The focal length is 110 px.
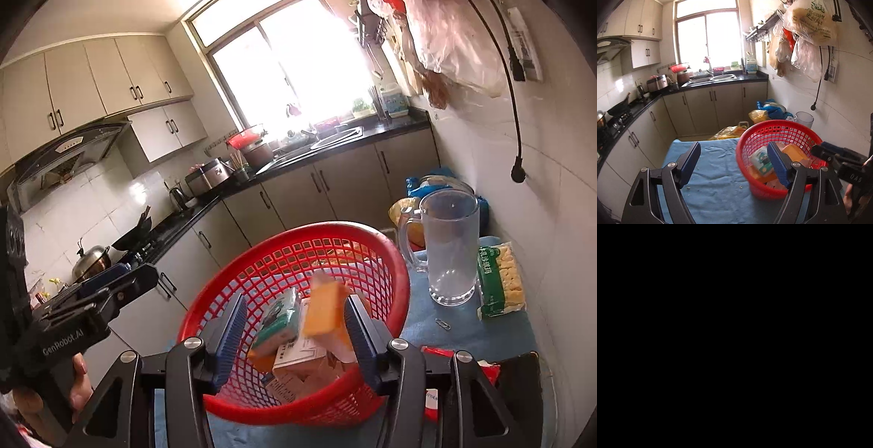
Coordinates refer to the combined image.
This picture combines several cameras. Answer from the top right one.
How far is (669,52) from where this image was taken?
52.74 inches

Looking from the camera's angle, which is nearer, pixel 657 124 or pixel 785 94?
pixel 785 94

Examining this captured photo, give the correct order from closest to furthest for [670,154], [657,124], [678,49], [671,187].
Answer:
[671,187], [670,154], [657,124], [678,49]

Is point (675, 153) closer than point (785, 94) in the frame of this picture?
Yes

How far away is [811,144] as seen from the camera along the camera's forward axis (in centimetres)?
21.2

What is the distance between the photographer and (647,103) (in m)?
0.90

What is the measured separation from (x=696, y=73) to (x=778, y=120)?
1.72 metres

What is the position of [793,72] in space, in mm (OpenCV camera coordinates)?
(462, -332, 696)

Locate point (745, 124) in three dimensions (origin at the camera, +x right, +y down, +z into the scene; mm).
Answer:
(115, 99, 1118)

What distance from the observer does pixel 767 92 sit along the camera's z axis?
132.5 cm

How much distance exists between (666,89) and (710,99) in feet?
2.27

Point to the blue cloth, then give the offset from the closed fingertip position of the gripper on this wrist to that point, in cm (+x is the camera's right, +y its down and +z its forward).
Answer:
(714,172), offset (-7.1, 17.1, 20.5)

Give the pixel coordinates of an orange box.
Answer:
(793,151)

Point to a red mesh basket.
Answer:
(771, 126)

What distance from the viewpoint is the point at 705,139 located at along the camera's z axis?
4.861 ft

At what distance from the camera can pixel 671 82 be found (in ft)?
3.88

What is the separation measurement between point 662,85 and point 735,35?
138.5 cm

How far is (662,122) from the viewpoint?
116.4 centimetres

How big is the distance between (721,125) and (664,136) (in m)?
0.83

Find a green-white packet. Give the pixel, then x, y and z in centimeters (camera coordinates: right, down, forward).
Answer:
(761, 160), at (6.1, 10.3, 22.0)

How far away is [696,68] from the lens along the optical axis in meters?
1.62
